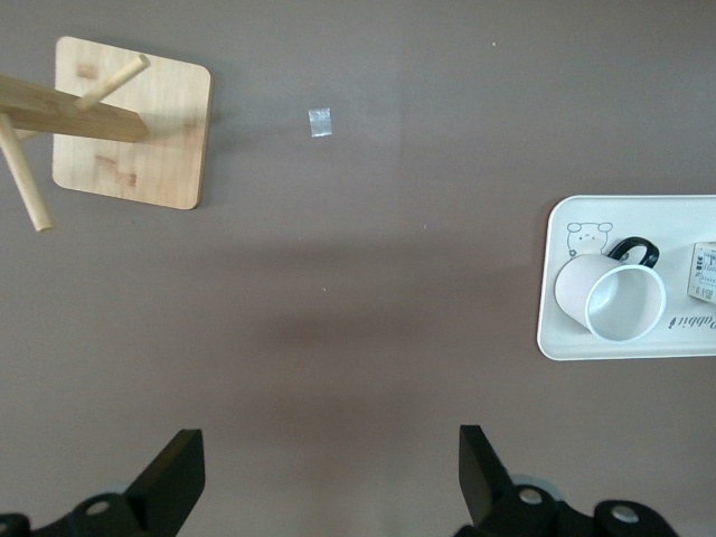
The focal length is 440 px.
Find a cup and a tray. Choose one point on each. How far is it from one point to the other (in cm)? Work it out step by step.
Cup: at (615, 297), depth ≈ 56.8 cm
Tray: at (587, 224), depth ≈ 54.5 cm
Difference across the image ≈ 10.5 cm
Depth difference = 56.8 − 54.5 = 2.3 cm
Total distance = √(difference across the image² + depth difference²) = √(10.5² + 2.3²) = 10.7 cm
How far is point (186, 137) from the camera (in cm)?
48.6
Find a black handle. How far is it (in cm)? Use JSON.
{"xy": [618, 252], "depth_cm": 54.0}
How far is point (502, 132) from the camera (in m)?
0.51
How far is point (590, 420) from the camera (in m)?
0.61
